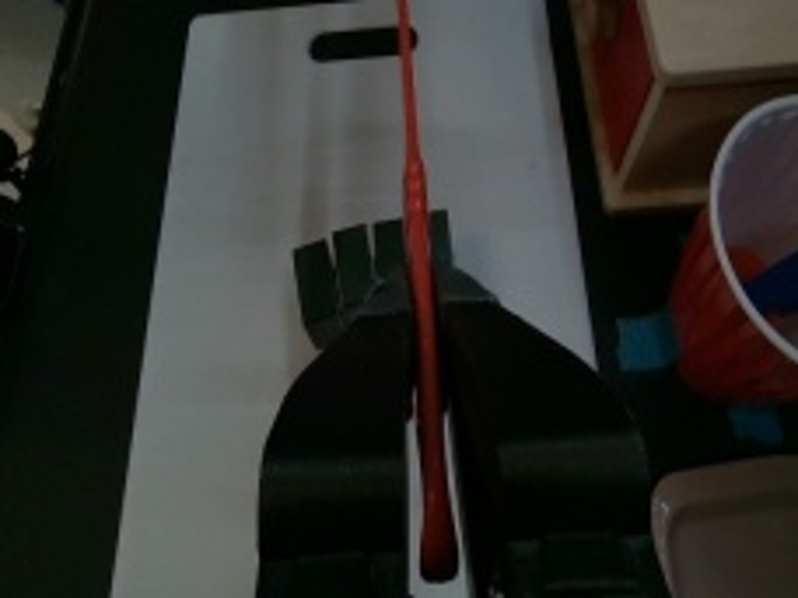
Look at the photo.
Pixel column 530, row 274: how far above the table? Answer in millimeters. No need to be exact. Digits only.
0
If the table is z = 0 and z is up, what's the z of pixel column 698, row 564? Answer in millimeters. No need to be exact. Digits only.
0
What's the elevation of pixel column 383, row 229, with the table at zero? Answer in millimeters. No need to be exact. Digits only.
38
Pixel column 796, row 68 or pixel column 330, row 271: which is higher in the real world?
pixel column 796, row 68
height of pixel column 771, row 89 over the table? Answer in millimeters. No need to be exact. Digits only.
86
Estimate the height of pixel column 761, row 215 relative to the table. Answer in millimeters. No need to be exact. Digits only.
51
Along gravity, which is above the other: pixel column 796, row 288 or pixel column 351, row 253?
pixel column 796, row 288
